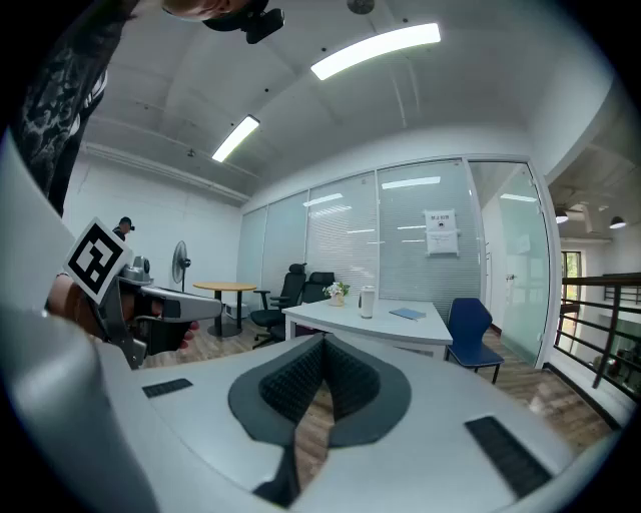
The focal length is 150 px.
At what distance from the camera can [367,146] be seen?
1.926 metres

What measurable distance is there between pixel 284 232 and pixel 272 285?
98.6 cm

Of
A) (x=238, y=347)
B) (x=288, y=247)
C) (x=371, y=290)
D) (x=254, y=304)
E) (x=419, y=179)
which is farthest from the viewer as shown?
(x=254, y=304)

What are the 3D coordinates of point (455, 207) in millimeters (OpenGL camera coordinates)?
(1440, 577, -1285)

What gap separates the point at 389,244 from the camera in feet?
5.496

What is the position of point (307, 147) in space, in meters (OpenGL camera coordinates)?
(-0.296, 2.264, -2.608)

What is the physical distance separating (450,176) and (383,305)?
166.2 cm

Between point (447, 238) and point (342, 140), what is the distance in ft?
7.372

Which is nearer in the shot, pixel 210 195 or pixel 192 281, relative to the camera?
pixel 192 281

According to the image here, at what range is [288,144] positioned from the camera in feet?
9.362

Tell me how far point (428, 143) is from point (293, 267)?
255.9 centimetres

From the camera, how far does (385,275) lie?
5.476 feet

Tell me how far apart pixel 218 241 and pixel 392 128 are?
13.823 ft

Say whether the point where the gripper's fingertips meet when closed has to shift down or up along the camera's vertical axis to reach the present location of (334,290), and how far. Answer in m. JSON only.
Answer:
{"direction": "down", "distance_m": 0.191}

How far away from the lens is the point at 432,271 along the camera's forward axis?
1.394 metres

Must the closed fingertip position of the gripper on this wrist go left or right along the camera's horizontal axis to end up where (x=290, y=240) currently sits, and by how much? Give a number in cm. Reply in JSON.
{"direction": "left", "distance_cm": 54.0}

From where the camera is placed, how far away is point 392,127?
67.57 inches

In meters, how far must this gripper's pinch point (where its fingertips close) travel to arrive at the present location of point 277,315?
2.002

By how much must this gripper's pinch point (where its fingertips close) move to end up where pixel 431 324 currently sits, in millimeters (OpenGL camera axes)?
(626, -308, -612)

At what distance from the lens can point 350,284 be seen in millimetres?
1877

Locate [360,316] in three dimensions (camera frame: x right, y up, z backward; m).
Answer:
(0.247, -0.367, -0.955)

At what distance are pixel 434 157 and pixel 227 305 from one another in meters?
4.348

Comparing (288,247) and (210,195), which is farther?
(210,195)

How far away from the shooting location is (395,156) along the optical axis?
1686 mm

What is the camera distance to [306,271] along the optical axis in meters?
2.282

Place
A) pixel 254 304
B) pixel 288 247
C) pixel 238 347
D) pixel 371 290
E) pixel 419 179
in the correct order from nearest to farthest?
pixel 371 290 < pixel 419 179 < pixel 238 347 < pixel 288 247 < pixel 254 304

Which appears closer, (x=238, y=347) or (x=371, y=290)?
(x=371, y=290)
